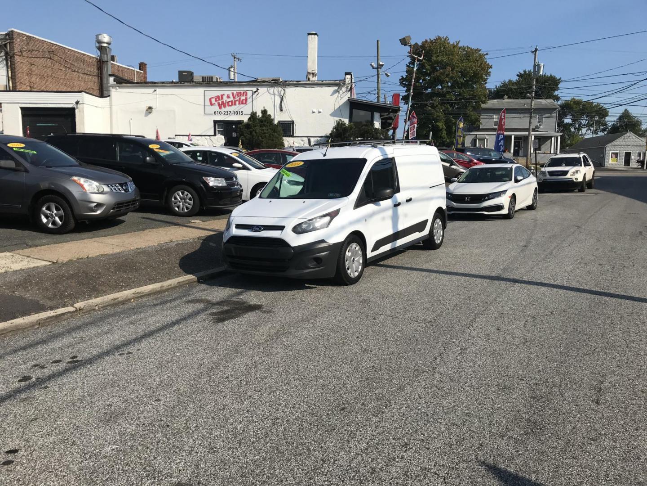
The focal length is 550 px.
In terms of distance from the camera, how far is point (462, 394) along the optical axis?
423 cm

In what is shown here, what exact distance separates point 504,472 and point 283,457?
131cm

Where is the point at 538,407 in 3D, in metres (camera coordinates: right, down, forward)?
(1.58, 1.20, 4.02)

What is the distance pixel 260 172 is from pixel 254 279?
7943mm

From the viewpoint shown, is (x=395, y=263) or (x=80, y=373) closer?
(x=80, y=373)

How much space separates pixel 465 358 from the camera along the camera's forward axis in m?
4.96

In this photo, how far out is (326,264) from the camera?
23.7ft

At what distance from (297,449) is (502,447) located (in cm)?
130

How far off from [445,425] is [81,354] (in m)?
3.38

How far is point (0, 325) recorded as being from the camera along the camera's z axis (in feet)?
18.8

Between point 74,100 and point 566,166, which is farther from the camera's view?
point 74,100

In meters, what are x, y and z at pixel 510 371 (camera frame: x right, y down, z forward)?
(1.60, 1.10, 4.67)

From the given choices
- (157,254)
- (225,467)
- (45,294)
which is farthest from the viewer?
(157,254)

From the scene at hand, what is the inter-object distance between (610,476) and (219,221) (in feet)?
34.0

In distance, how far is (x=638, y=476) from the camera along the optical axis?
3154mm

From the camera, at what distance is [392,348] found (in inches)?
205

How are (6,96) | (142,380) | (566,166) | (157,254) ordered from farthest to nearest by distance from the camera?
1. (6,96)
2. (566,166)
3. (157,254)
4. (142,380)

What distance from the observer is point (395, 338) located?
5492 millimetres

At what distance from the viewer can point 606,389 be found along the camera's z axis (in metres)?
4.32

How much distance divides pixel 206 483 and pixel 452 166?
25.1 m

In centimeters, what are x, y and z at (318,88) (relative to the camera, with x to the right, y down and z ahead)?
(-30, -979, 3481)

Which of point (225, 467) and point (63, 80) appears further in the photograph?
point (63, 80)

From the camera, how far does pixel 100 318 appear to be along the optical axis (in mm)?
6301
